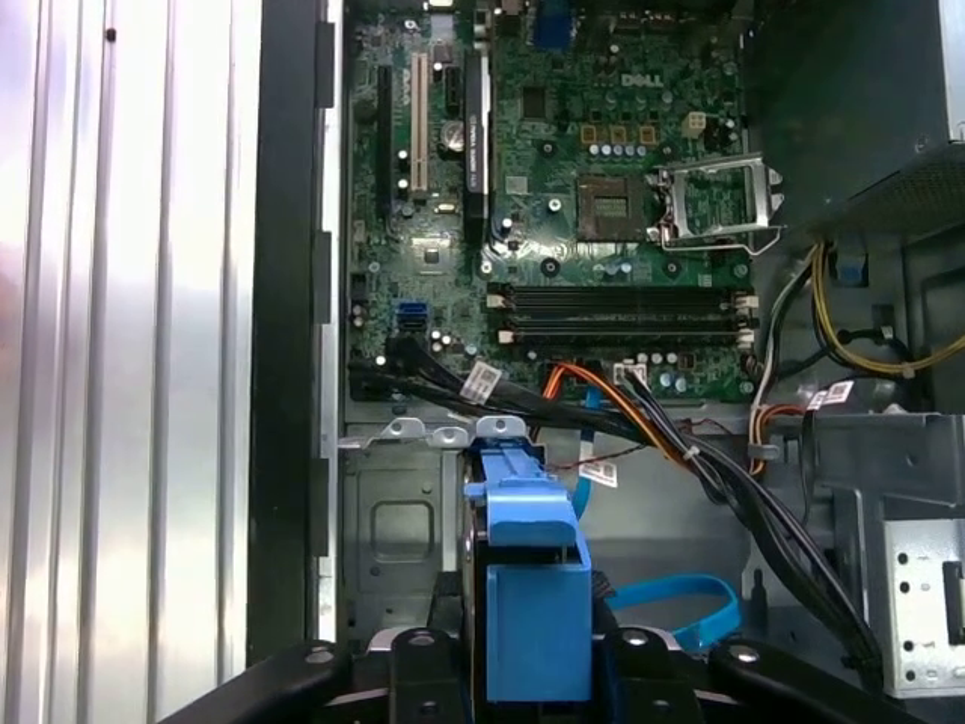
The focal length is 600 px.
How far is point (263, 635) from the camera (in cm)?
18.4
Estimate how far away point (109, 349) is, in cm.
36.1
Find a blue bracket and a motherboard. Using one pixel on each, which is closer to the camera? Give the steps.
Blue bracket: at (537, 602), depth: about 11.6 cm
Motherboard: at (517, 127), depth: about 36.9 cm
Comparison: 11.6 < 36.9
Closer to the camera: blue bracket
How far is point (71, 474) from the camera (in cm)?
35.2
